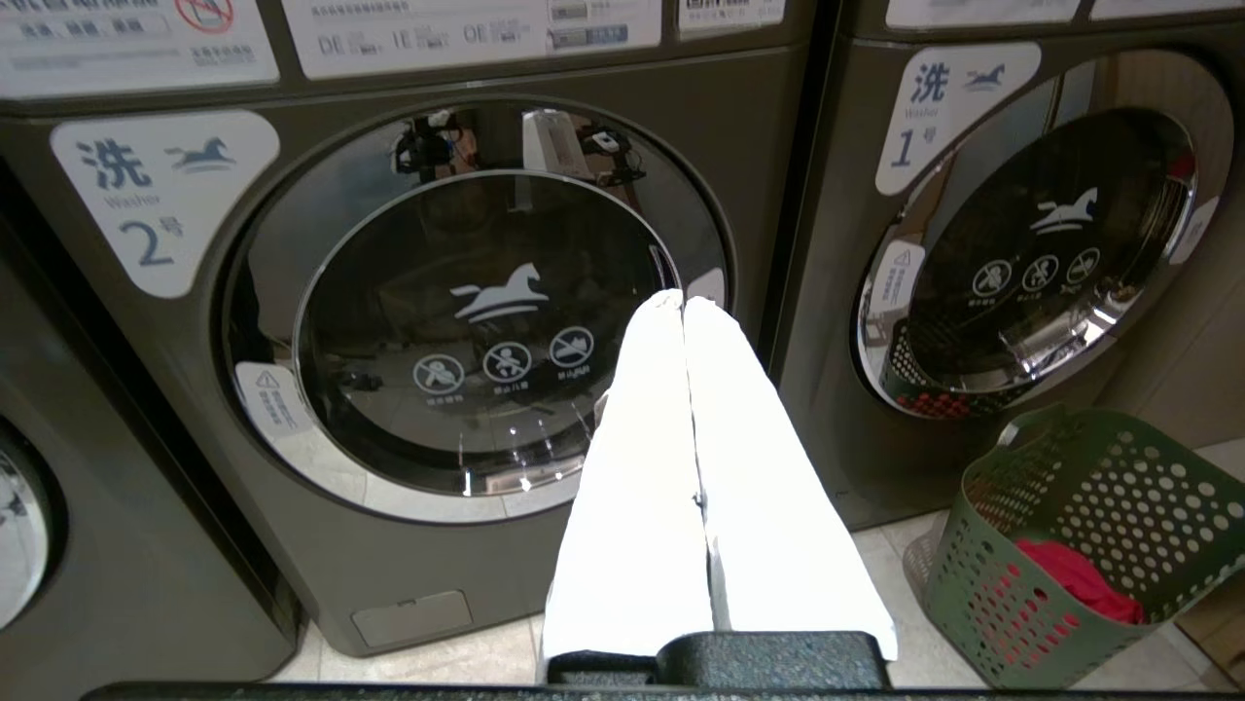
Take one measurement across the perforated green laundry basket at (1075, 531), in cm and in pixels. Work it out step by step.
Real size ≈ 45.7 cm
Opposite edges: (943, 633), (1185, 449)
Size in the image = sqrt((1185 - 943)^2 + (633 - 449)^2) = 304 px
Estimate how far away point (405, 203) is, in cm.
56.7
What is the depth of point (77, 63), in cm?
42.8
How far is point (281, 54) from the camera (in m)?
0.454
